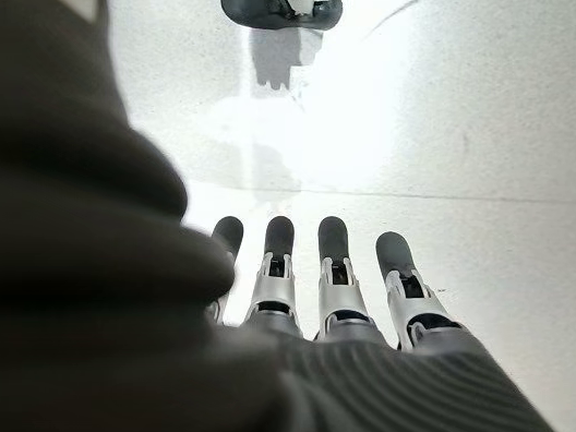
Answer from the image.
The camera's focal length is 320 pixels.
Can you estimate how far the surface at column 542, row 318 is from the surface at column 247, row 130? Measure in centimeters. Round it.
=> About 65 centimeters
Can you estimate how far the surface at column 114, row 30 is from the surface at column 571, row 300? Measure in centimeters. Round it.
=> About 93 centimeters
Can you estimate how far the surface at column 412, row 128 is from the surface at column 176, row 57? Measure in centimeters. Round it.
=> About 40 centimeters
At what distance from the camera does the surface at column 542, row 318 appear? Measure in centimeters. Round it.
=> About 63 centimeters
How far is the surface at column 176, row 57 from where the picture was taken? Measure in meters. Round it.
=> About 0.52 meters
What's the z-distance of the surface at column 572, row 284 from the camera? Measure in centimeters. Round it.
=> About 60 centimeters
